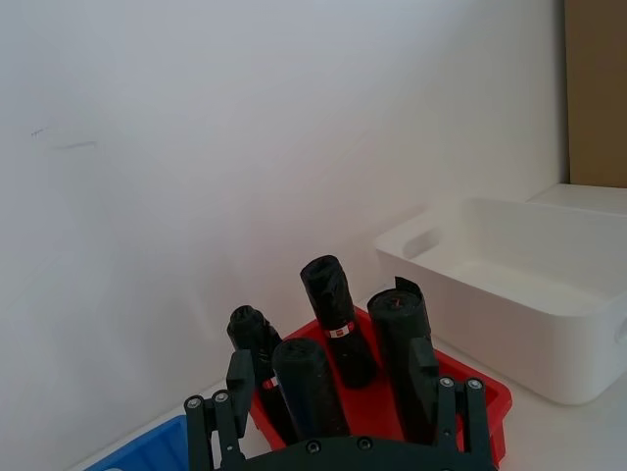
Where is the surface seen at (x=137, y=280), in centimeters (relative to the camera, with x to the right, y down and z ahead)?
(-21.5, 6.1, 46.4)

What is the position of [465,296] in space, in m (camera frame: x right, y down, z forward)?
(0.153, 0.068, 0.394)

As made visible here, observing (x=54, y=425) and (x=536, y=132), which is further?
(x=536, y=132)

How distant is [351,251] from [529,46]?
1.785 ft

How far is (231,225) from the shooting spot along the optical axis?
1.679 ft

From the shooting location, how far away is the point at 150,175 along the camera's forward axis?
0.455m

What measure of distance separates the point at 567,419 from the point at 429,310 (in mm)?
166

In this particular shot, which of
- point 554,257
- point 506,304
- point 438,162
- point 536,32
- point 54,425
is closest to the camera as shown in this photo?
point 506,304

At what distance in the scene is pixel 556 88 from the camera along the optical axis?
0.806 meters

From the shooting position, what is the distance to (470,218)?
0.604 m

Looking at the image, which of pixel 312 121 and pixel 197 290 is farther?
pixel 312 121

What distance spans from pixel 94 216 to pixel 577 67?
0.844 meters

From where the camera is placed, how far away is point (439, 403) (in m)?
0.147

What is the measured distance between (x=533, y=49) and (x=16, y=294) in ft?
3.020

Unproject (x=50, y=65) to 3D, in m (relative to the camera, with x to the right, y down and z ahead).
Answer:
(-0.274, -0.170, 0.394)

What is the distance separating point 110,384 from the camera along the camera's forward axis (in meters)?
0.465

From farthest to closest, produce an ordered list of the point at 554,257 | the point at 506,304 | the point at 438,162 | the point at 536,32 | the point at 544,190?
the point at 544,190 → the point at 536,32 → the point at 438,162 → the point at 554,257 → the point at 506,304

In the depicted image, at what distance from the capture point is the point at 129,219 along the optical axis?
0.451m

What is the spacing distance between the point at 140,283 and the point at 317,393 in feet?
0.949

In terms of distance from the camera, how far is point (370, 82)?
584 mm

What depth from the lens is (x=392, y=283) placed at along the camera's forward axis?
514mm

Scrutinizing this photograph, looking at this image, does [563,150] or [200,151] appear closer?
[200,151]

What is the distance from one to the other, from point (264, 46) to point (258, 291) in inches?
12.92
